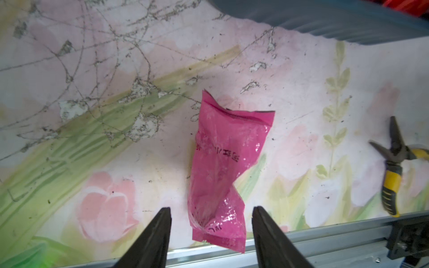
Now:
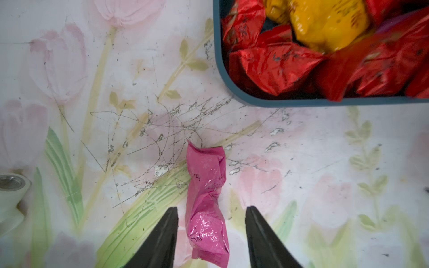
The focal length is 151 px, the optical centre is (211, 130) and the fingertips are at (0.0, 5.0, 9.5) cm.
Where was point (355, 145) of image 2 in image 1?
[331, 95]
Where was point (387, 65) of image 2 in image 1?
out of view
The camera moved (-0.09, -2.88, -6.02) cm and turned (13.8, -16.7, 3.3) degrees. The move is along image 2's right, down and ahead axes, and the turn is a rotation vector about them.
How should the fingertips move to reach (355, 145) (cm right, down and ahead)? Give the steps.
In image 1: (331, 95)
Lens distortion: small
Without the rotation = (331, 95) rotated by (-13.8, 16.7, -3.3) degrees = (417, 116)
Disparity in x = 417 - 355 = 62 px
Pixels from centre = 417 - 211 = 206 px
Depth = (focal length · move right - pixels from centre · move ahead) / disparity = (151 · (-0.09) - 206 · (-6.02)) / 62 = (-13.59 - (-1240.12)) / 62 = 1226.53 / 62 = 19.8 cm
Right of the camera = (x - centre x) · depth / focal length = (355 - 211) · 19.8 / 151 = 18.9 cm
Down from the camera = (y - centre y) · depth / focal length = (145 - 130) · 19.8 / 151 = 2.0 cm
Offset = (right, down, depth) - fingertips = (18.9, 2.0, 19.8) - (0.0, 5.0, 9.5) = (18.9, -3.0, 10.3) cm
Would closing now pinch that exact spot? no
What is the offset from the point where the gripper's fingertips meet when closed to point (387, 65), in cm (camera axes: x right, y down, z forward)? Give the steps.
In image 1: out of view, so can't triangulate
Estimated depth ≈ 12.8 cm
Right of the camera ≈ 15.1 cm
Down from the camera ≈ -5.2 cm
Offset = (right, down, depth) - fingertips = (15.1, -5.2, 12.8) - (0.0, 5.0, 9.5) = (15.1, -10.2, 3.3) cm
Would closing now pinch that exact spot? no
